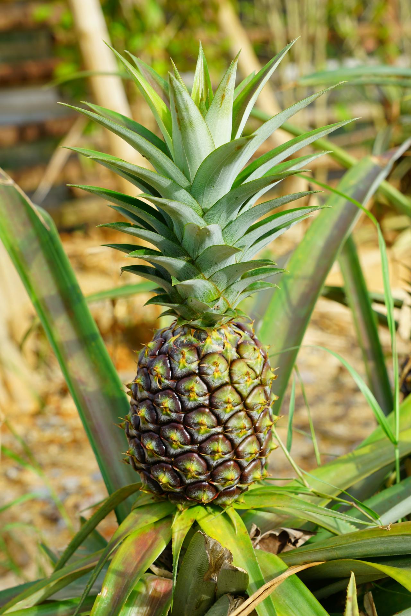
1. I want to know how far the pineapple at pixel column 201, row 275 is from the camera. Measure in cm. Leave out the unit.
54.1
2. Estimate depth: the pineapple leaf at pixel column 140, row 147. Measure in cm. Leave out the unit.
50.6
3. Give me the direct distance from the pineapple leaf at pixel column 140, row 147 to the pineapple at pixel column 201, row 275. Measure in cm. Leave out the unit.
10.2
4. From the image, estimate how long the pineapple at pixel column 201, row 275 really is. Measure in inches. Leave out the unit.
12.8
